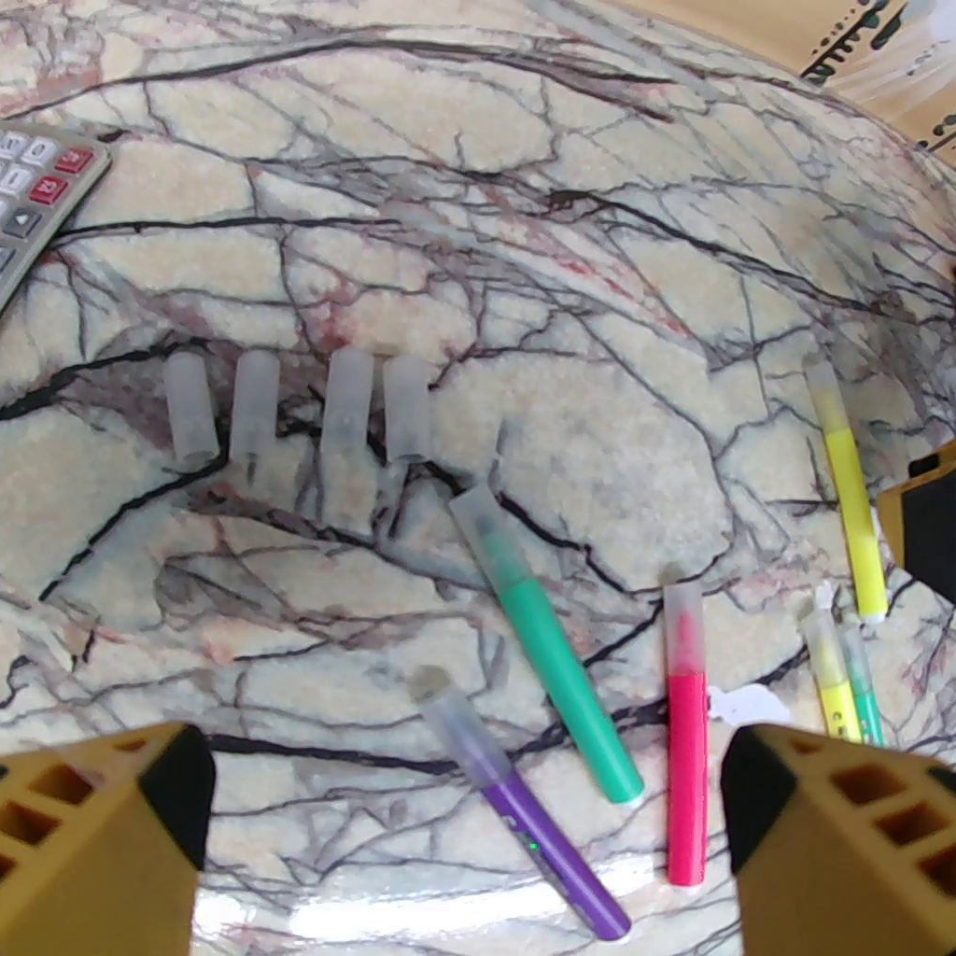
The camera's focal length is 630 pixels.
Input: Locate the calculator relative to the gripper fingertips. Express the answer as x, y, z in cm on the camera axes x right, y down, z forward.
Output: (-19.3, -16.3, 9.3)
